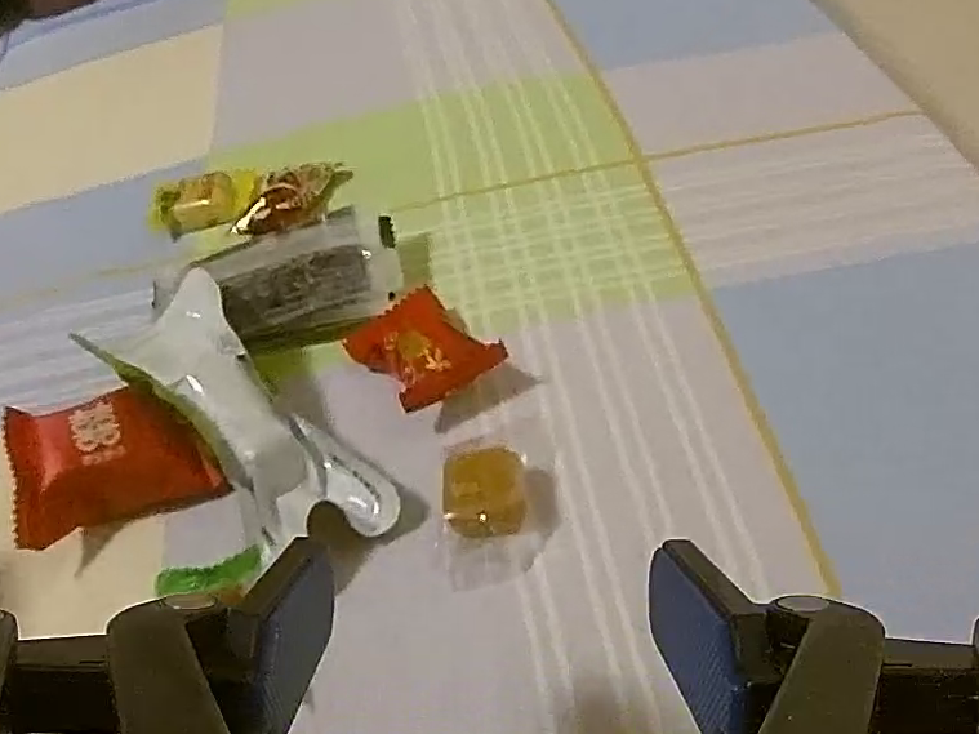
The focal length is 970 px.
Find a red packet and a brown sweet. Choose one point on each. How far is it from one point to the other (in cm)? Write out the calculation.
Red packet: at (409, 341), depth: about 28.4 cm
Brown sweet: at (480, 481), depth: about 25.2 cm
Difference across the image: about 4.2 cm
Depth difference = 28.4 - 25.2 = 3.2 cm
Total distance = sqrt(difference across the image^2 + depth difference^2) = sqrt(4.2^2 + 3.2^2) = 5.3 cm
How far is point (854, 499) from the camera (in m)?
0.239
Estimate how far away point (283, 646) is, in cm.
10.0
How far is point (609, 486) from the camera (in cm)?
25.7
